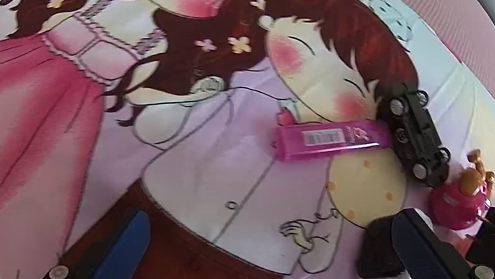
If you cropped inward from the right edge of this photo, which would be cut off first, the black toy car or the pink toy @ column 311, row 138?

The black toy car

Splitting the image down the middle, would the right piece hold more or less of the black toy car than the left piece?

More

